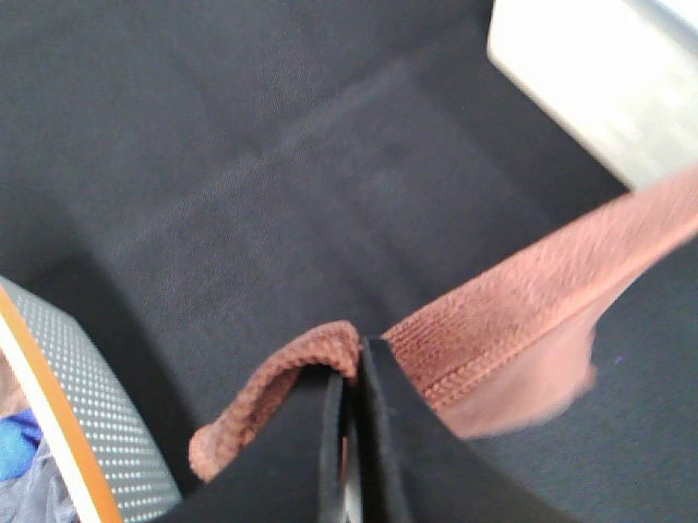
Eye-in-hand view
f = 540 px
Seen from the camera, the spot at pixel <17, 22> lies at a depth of 70 cm.
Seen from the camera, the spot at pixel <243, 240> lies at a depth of 57 cm.
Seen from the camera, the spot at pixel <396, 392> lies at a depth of 9 cm.
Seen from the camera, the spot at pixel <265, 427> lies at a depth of 8 cm.
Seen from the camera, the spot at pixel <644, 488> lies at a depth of 46 cm.
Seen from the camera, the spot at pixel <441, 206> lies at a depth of 57 cm.
